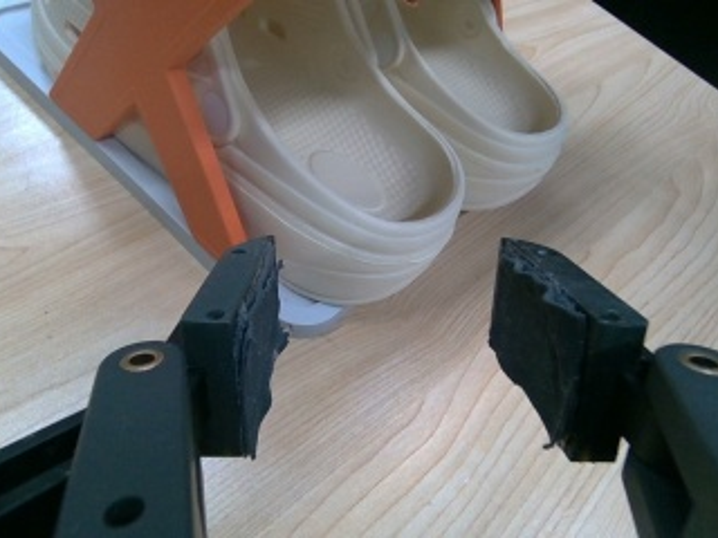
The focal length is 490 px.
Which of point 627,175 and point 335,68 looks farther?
point 627,175

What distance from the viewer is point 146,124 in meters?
0.18

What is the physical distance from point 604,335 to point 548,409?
20 mm

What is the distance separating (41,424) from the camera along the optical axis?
164mm

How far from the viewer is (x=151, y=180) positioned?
0.22 metres

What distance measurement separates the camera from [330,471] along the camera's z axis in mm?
185

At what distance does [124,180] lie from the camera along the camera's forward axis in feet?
0.73

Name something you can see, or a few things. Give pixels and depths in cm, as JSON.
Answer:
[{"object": "beige clogs", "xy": [357, 144], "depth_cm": 22.7}]

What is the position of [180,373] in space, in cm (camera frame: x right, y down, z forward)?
(-2.6, 1.5, 6.9)

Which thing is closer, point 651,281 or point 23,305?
point 23,305

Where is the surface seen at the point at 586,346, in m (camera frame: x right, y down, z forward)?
(0.034, 0.012, 0.075)

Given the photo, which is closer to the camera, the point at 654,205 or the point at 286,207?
the point at 286,207

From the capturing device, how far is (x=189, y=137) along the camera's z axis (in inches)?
6.64

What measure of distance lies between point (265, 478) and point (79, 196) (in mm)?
152

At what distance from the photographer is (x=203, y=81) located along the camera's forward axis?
17.5 cm

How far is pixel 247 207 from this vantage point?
19.2 centimetres

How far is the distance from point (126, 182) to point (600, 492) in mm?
254

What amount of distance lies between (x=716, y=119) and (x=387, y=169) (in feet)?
1.30
